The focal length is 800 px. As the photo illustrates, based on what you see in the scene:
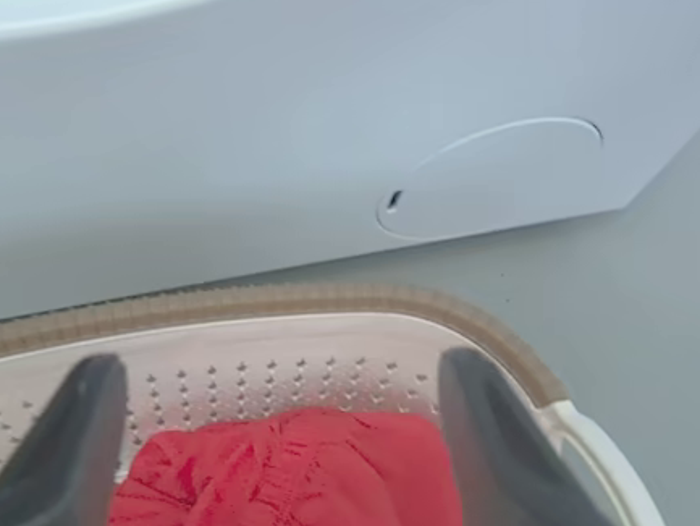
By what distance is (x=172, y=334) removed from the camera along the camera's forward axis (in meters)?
0.293

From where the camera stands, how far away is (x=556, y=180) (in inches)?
15.86

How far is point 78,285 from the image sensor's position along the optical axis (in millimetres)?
393

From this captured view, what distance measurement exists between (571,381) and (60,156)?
0.294m

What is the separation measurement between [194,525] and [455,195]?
0.198 m

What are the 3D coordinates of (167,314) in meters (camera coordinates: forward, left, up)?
(0.287, 0.067, -0.019)

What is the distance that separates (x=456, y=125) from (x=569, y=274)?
0.571 feet

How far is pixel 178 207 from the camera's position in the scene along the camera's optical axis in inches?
13.72

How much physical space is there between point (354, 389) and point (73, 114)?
16.4 centimetres

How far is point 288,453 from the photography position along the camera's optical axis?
0.319 meters

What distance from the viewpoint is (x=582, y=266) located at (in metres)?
0.481

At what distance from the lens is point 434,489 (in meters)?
0.313

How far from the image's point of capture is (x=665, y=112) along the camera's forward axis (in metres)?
0.367

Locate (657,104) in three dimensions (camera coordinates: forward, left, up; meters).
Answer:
(0.360, -0.132, 0.068)

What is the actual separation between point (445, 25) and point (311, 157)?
82mm

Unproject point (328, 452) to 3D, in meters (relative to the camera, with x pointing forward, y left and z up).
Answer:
(0.318, 0.009, -0.077)

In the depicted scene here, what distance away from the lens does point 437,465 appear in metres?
0.319

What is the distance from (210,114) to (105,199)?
2.67 inches
